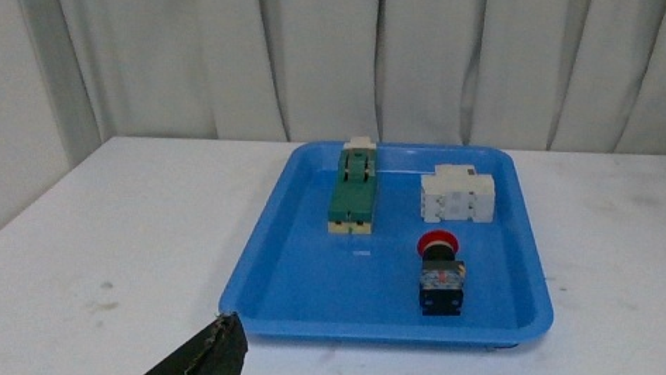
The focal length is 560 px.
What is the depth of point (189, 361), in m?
0.083
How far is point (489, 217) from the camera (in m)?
0.599
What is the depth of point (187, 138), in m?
0.757
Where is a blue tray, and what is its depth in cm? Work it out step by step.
Pixel: (297, 278)
Edges: (251, 235), (537, 250)
Span in pixels = √((537 - 251)² + (250 - 235)²) = 286 px
Physical span ≈ 26.1 cm
Depth = focal length · physical span / span in pixels = 560 · 26.1 / 286 = 51.1 cm
